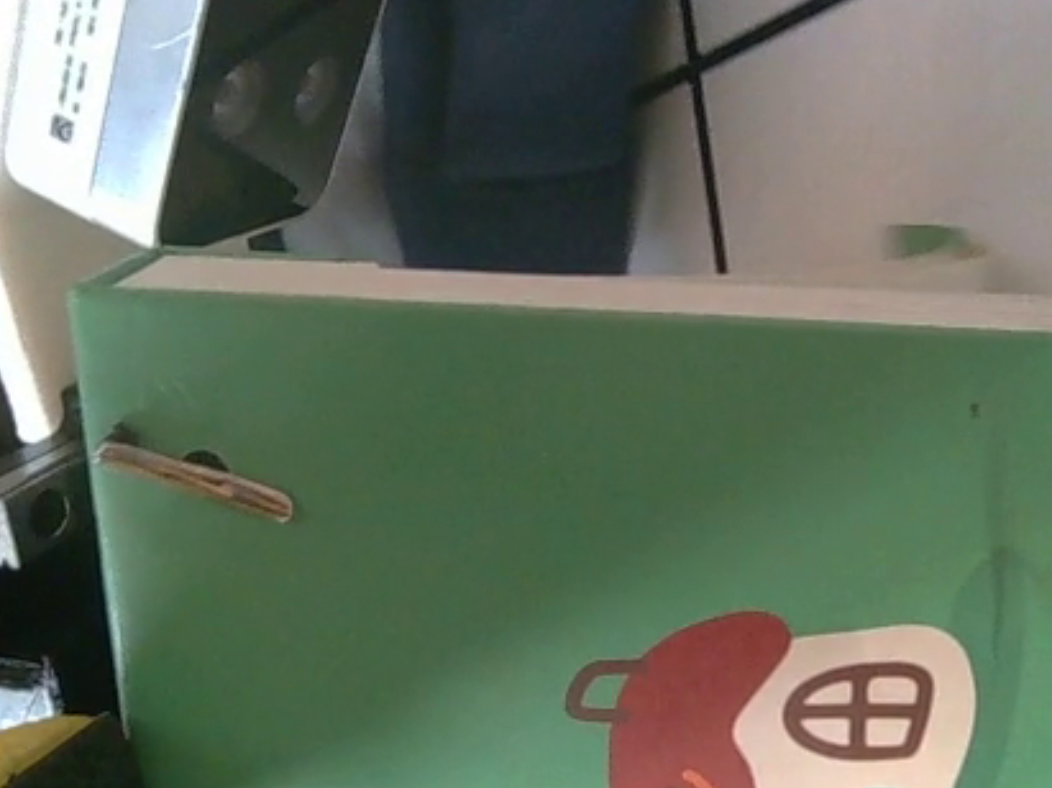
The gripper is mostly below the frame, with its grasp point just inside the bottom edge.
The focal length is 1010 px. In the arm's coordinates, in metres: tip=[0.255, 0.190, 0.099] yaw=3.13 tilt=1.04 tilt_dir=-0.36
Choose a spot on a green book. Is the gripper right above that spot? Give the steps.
Green book: at (656, 661)
Where the gripper would land: (623, 765)
Error right in the picture ≈ 0.005 m
Error up in the picture ≈ 0.012 m
Picture right, in the arm's axes = (cos(yaw), sin(yaw)) = (cos(3.13), sin(3.13)) = (-1.000, 0.012)
Picture up, in the arm's axes = (-sin(yaw), cos(yaw)) = (-0.012, -1.000)
Move = error right * picture right + error up * picture up = 0.005 * (-1.000, 0.012) + 0.012 * (-0.012, -1.000) = (-0.005, -0.012) m
Goal = tip + move = (0.255, 0.190) + (-0.005, -0.012) = (0.250, 0.178) m
Length of the move = sqrt((-0.005)^2 + (-0.012)^2) = 0.013 m
Lined up (within 0.02 m)? 0.013 < 0.02, so yes
